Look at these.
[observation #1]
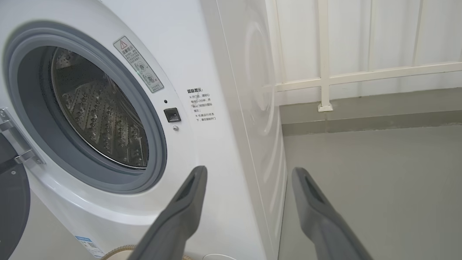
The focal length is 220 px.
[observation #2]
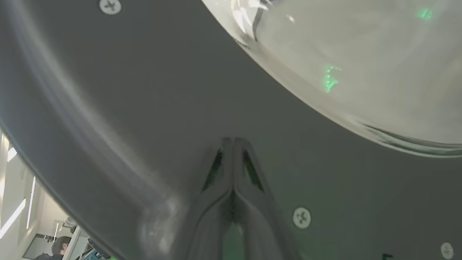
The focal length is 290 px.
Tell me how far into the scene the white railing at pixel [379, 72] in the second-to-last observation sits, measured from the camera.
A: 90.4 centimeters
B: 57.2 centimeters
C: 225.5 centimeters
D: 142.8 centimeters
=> A
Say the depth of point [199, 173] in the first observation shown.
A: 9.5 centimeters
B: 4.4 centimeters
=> A
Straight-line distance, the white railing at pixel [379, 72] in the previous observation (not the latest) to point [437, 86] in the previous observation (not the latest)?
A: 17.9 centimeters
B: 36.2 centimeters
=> B
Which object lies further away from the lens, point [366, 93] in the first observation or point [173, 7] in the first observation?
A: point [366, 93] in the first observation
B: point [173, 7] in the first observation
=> A
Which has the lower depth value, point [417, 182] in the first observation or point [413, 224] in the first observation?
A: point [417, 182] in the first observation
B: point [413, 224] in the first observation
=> B
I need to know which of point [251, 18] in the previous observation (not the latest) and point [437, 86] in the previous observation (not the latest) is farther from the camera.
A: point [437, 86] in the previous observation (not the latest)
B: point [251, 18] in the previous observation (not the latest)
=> A
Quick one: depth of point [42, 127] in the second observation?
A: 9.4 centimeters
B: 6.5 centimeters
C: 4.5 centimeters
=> A
